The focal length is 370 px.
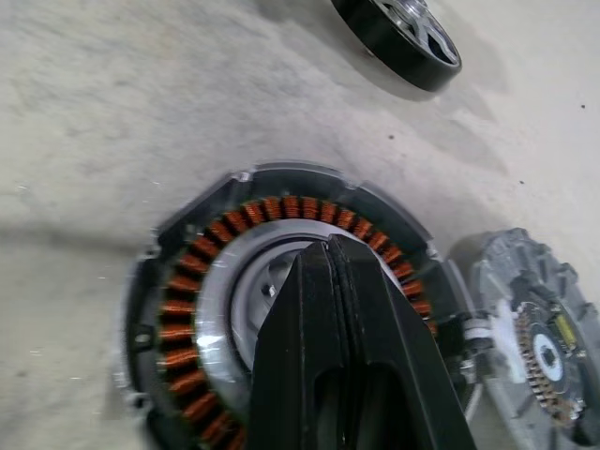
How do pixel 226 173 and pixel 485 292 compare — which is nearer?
pixel 485 292

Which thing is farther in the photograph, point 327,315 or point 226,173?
point 226,173

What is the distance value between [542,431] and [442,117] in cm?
14.6

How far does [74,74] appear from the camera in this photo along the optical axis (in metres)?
0.142

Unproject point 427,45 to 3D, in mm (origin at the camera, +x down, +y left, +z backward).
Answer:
(-91, -67, -185)

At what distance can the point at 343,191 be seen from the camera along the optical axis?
122 millimetres

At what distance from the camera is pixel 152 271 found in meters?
0.098

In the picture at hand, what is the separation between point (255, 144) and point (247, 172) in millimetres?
39

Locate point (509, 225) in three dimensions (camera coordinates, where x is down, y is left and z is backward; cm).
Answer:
(0.0, -9.9, -16.8)

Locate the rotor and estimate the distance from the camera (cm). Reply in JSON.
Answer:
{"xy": [404, 37], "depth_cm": 17.1}

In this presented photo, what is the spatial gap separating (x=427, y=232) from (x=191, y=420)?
8.6cm

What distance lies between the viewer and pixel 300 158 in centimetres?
15.3

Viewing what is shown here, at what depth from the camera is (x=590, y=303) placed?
0.147 m

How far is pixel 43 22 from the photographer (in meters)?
0.149

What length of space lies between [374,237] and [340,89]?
0.310 ft

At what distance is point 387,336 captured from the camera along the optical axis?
6.1cm

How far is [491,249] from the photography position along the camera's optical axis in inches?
5.22

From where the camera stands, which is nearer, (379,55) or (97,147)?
(97,147)
